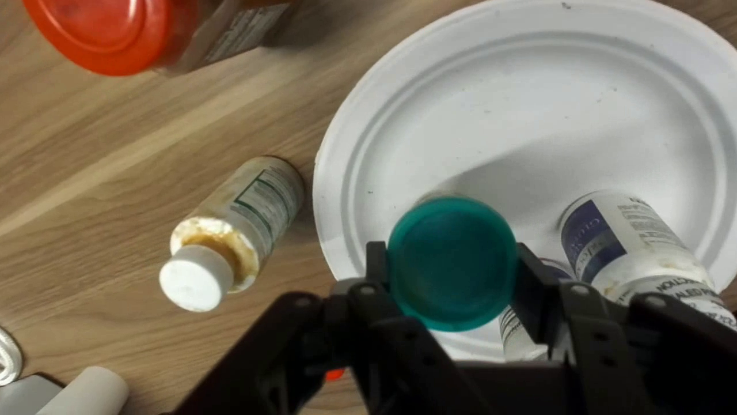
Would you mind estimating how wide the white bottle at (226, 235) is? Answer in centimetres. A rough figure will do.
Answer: 4 centimetres
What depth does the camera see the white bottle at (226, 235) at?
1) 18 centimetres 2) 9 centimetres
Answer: 1
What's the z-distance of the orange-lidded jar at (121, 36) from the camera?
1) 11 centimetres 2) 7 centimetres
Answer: 1
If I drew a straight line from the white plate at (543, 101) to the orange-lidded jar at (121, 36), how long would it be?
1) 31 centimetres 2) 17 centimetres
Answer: 2
